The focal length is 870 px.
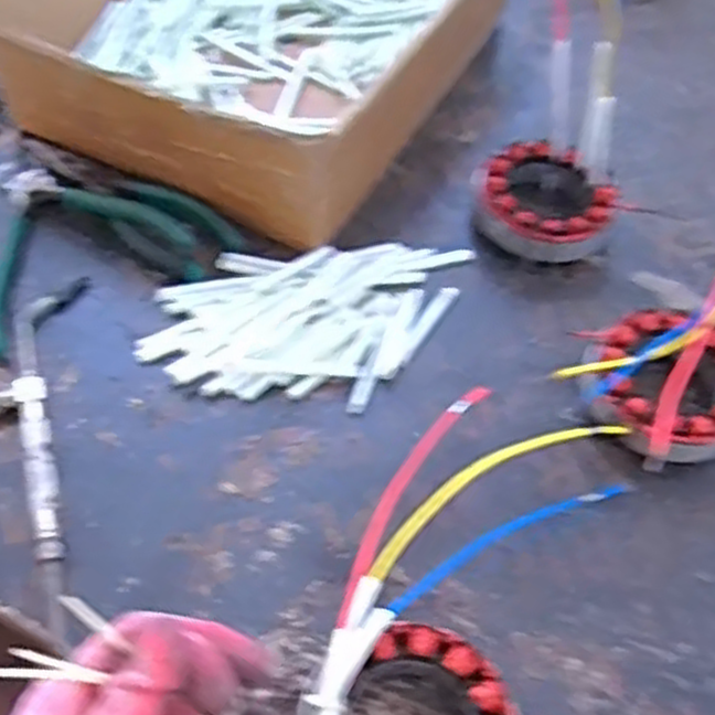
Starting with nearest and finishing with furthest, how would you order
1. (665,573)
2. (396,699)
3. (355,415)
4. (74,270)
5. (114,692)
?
(114,692) → (396,699) → (665,573) → (355,415) → (74,270)

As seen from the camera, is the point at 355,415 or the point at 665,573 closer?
the point at 665,573

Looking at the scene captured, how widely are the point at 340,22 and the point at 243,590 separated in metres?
0.439

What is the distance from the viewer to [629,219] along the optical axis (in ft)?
1.868

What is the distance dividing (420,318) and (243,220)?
0.128m

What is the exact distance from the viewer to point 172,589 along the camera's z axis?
40.7 centimetres

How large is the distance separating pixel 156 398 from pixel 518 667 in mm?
232

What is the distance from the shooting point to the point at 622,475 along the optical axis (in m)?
0.461

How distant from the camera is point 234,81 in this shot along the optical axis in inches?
24.24

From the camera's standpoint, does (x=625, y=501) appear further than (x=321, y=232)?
No

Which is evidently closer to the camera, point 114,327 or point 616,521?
point 616,521

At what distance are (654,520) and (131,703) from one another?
274 millimetres

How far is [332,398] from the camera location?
1.557 ft

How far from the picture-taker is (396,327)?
1.644 ft

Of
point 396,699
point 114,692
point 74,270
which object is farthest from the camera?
point 74,270

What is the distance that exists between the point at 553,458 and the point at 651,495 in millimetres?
55

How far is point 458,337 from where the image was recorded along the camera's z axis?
504 mm

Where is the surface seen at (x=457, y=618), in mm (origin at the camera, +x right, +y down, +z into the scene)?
(47, 124, 407)

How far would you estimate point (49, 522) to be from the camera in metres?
0.411

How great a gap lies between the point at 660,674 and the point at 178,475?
0.252 metres

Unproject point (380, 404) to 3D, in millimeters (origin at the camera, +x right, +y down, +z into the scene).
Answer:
(12, 26, 472)

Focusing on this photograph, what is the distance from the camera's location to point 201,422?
1.525ft

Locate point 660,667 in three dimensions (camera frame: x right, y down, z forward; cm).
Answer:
(14.0, 14.3, 39.5)
